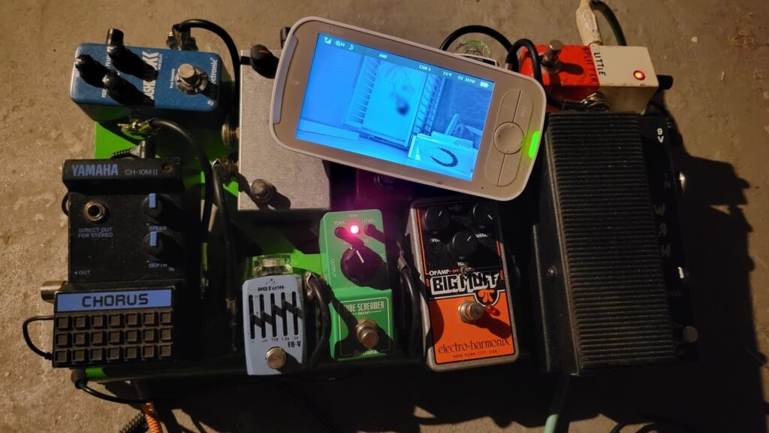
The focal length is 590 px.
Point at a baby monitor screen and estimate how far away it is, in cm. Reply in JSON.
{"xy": [394, 108], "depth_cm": 36.4}
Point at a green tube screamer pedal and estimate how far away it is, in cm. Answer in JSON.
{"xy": [357, 283], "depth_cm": 36.1}
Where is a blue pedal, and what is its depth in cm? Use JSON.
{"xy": [146, 83], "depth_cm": 38.2}
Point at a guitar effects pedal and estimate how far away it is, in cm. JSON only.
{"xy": [462, 283], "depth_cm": 37.6}
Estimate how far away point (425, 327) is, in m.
0.368
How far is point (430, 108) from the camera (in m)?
0.368
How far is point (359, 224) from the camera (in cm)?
37.0
